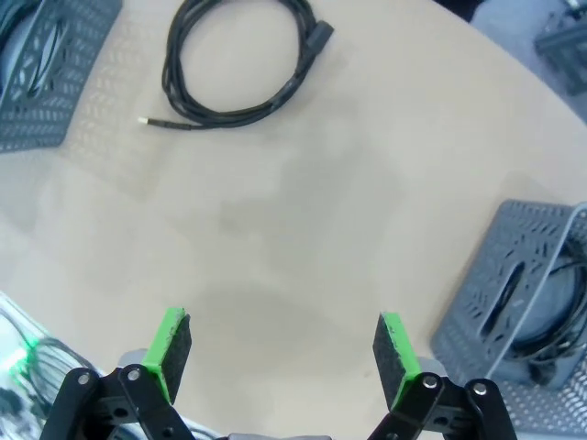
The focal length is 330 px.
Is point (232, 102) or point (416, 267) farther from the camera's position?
point (416, 267)

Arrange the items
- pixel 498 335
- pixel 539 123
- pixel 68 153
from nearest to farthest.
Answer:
pixel 498 335 < pixel 539 123 < pixel 68 153

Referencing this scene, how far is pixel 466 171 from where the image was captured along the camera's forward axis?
31.0 centimetres

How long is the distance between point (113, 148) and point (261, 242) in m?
0.198

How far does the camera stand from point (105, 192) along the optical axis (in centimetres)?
33.5

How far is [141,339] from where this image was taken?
369 mm

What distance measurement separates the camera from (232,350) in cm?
36.3

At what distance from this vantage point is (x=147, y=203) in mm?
335

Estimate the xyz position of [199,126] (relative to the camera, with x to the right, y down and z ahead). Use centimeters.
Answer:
(-9.4, -10.0, 31.2)

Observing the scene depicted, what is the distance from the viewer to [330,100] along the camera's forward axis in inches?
12.03

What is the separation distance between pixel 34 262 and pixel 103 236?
0.471 ft

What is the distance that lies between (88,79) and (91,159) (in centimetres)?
9.8

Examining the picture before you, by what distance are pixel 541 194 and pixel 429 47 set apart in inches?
8.22

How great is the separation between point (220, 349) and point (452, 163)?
0.327 metres

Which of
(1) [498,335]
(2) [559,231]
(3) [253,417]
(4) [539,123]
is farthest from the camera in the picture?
(3) [253,417]

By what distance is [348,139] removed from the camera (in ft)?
1.024

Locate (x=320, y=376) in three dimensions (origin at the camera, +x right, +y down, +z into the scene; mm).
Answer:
(31, 174, 363)

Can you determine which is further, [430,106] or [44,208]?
[44,208]

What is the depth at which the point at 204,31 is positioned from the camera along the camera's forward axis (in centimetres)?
29.7

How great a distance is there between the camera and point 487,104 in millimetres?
295

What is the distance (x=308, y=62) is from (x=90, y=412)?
1.010 feet

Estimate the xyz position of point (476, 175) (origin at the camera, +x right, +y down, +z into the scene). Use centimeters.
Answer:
(19.1, -5.4, 31.0)

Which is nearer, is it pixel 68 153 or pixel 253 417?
pixel 68 153
